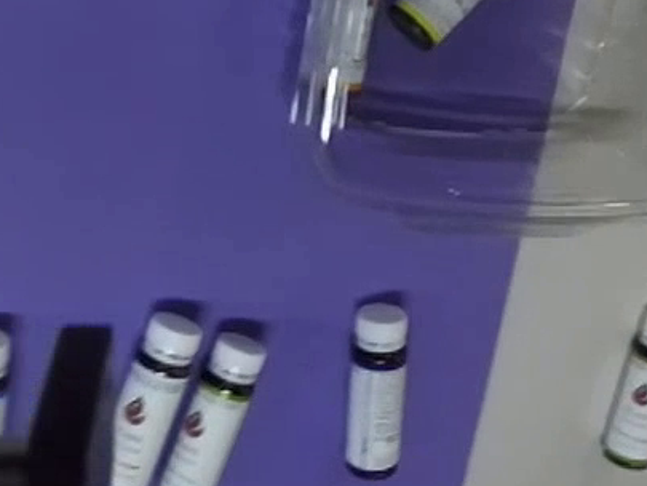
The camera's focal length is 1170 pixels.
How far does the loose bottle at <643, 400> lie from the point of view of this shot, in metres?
0.605
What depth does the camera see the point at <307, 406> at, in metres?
0.536
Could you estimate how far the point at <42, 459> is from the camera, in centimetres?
12.1
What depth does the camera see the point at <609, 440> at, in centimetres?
62.2
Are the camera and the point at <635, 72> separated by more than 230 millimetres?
yes
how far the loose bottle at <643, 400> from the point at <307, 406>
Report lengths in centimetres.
18.0
